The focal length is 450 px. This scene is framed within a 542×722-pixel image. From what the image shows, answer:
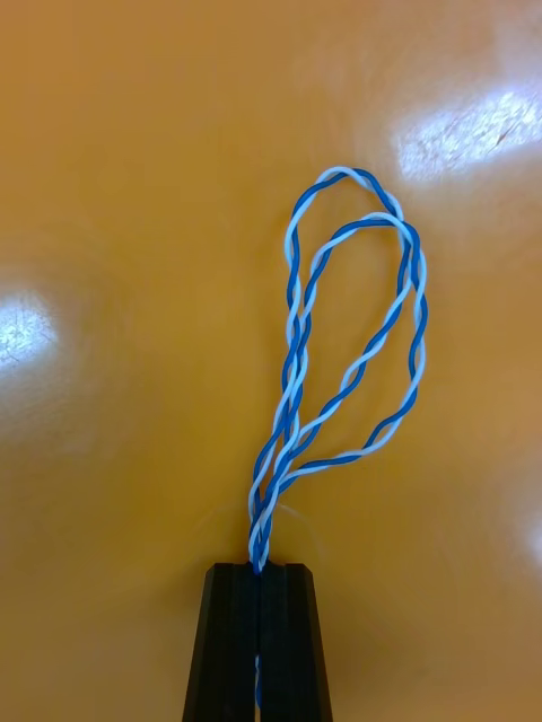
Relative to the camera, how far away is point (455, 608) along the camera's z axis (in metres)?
0.10

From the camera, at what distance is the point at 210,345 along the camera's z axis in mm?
94

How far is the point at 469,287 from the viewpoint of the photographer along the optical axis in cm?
9.1

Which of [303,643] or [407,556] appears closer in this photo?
[303,643]

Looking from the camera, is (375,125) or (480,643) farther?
(480,643)

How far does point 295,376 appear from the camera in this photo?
9.5 cm

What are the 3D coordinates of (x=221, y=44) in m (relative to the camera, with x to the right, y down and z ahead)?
(-0.007, -0.060, 0.083)

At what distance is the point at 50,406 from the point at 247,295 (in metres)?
0.05

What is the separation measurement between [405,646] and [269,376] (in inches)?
2.98

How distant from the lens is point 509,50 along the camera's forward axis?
0.08 m

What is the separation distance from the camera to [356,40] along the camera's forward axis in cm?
8.3

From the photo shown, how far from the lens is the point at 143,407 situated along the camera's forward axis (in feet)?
0.32

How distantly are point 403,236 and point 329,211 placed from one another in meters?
0.02

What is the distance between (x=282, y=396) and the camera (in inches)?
3.76

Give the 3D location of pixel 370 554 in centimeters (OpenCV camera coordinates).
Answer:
(2.5, 4.5, 10.3)

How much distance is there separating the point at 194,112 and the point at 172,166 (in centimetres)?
1.1

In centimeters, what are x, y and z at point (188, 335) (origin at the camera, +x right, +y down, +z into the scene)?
(-1.5, -0.5, 9.4)

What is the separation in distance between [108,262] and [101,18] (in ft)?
0.15

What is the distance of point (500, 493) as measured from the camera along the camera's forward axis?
3.94 inches

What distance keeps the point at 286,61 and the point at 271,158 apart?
0.02m
